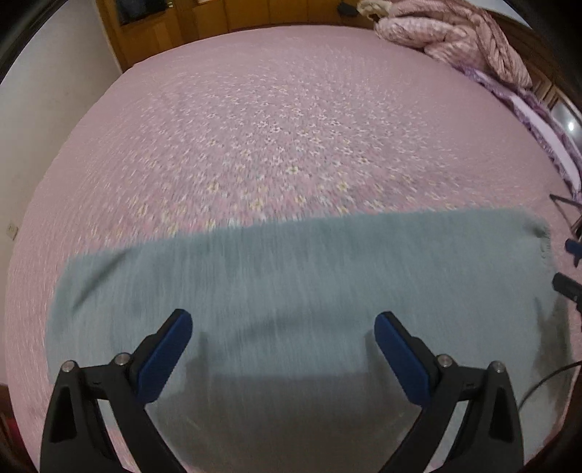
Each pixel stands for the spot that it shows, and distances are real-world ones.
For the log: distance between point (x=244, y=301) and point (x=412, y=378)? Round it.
About 11 centimetres
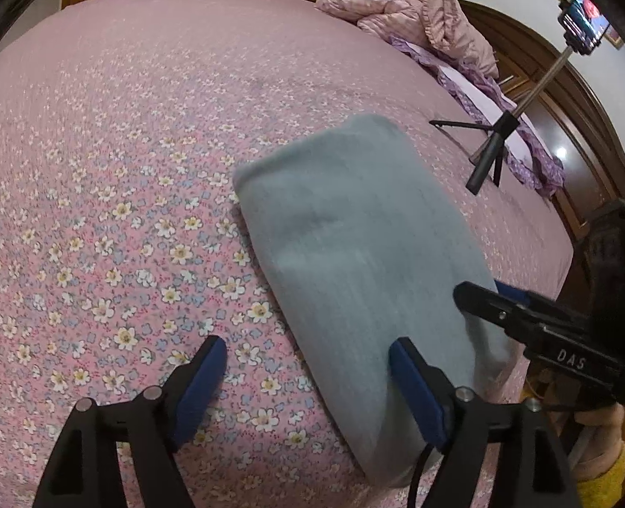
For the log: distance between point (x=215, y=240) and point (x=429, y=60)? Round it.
About 104 centimetres
